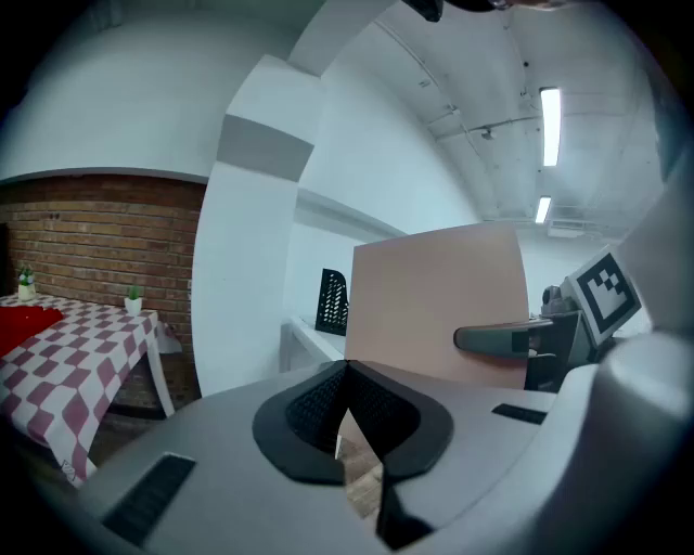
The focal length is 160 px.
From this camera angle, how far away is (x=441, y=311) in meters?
0.17

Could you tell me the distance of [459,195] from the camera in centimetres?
213.3

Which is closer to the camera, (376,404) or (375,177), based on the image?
(376,404)

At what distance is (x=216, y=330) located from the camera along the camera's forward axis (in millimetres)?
599

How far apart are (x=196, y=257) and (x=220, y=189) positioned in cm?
30.8

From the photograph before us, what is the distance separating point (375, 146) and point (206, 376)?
1842mm

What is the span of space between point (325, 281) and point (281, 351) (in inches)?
22.59

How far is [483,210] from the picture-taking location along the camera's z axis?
296.2 cm

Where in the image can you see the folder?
(434, 287)

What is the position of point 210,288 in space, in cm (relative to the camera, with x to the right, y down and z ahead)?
(-58.0, 4.4, 57.7)

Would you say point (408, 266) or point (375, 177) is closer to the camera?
point (408, 266)

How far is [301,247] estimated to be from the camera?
98.0cm

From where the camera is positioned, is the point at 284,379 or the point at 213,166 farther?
the point at 213,166

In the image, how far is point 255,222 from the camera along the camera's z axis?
0.66 m

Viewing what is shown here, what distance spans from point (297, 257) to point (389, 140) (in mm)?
1319

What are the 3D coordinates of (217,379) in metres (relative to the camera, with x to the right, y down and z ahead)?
(-0.636, 0.498, 0.598)

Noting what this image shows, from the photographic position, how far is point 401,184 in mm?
1269

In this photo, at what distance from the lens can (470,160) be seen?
1.84 meters
